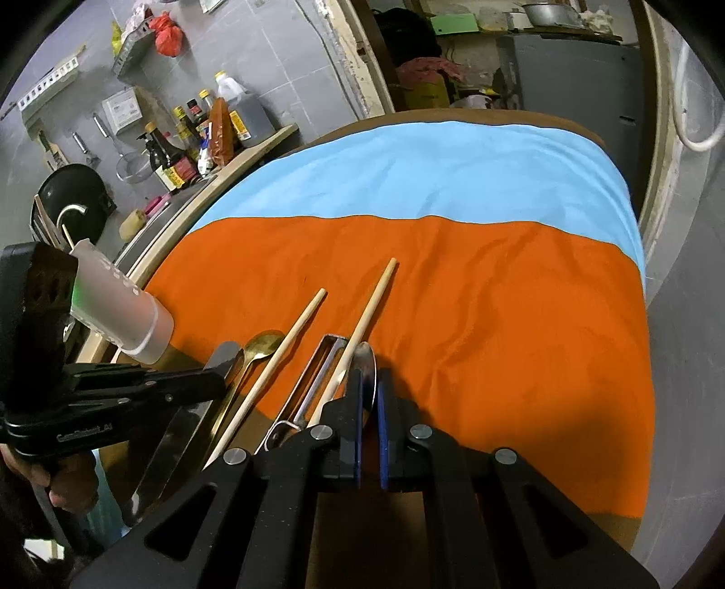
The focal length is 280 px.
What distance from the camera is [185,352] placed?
0.19m

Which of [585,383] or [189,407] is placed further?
[189,407]

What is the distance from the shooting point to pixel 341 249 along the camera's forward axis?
190 millimetres

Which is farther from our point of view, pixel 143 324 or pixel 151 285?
pixel 151 285

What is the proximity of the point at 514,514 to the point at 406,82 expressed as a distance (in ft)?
5.21

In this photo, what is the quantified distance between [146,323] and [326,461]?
232 millimetres

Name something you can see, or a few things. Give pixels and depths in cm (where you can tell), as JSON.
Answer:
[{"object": "silver spoon", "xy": [366, 367], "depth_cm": 11.9}, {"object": "black wok", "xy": [73, 195]}, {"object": "gold spoon", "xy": [263, 345], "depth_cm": 16.2}, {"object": "white perforated utensil holder", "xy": [127, 308], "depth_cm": 18.2}, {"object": "striped cloth", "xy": [499, 317], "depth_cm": 12.6}, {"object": "metal peeler", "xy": [313, 376], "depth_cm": 13.8}]

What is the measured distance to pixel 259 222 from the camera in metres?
0.25

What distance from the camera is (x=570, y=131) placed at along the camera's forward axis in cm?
18.0

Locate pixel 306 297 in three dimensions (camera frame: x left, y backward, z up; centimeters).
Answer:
(3.7, -17.5, 0.5)

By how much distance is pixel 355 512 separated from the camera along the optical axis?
0.301ft

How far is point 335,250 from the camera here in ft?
0.63

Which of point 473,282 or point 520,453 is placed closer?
point 520,453

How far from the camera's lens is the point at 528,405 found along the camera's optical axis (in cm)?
9.8

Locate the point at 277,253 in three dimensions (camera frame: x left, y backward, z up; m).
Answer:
(0.071, -0.215, 0.043)

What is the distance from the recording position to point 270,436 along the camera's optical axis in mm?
117

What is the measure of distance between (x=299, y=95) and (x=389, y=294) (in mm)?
679

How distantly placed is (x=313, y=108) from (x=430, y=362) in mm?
710
